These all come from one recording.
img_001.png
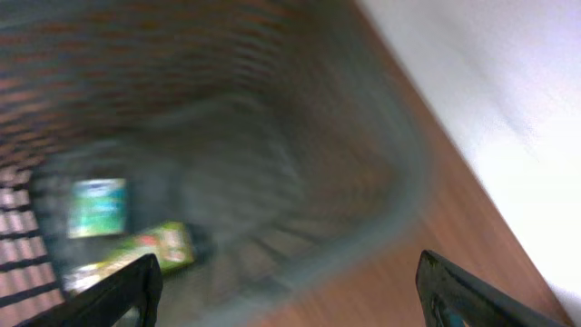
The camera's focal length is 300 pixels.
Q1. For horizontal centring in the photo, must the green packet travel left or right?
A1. right

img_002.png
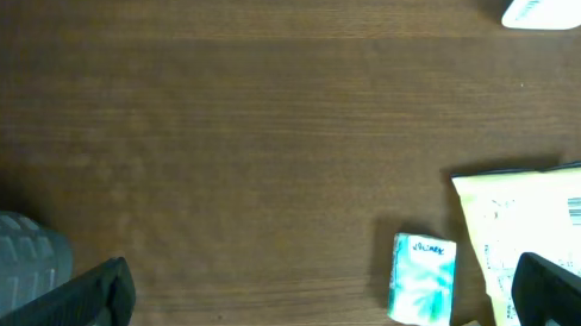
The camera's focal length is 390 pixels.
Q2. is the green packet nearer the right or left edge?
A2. right

